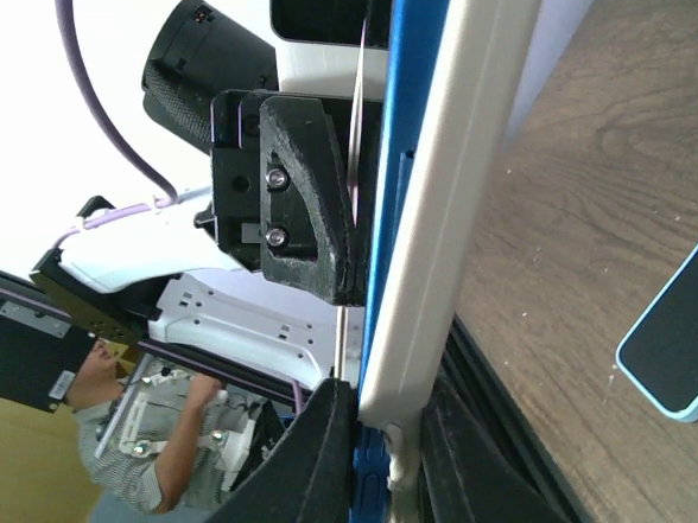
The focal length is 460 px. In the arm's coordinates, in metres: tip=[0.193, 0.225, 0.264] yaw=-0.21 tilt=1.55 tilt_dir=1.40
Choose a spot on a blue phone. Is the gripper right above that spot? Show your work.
Blue phone: pixel (690, 345)
Spot straight below the gripper: (385, 405)
Gap right in the image ≈ -0.004 m
Gap up in the image ≈ 0.167 m
Image right, in the arm's axes = (cos(yaw), sin(yaw)) = (cos(-0.21), sin(-0.21)) = (0.978, -0.208)
Image up, in the arm's axes = (-sin(yaw), cos(yaw)) = (0.208, 0.978)
Move = gap right × image right + gap up × image up = -0.004 × (0.978, -0.208) + 0.167 × (0.208, 0.978) = (0.031, 0.164) m
Target = tip + move = (0.193, 0.225) + (0.031, 0.164) = (0.224, 0.389) m
Distance to move = √(0.031² + 0.164²) = 0.167 m
Lined up (within 0.02 m)? 0.167 ≥ 0.02, so no
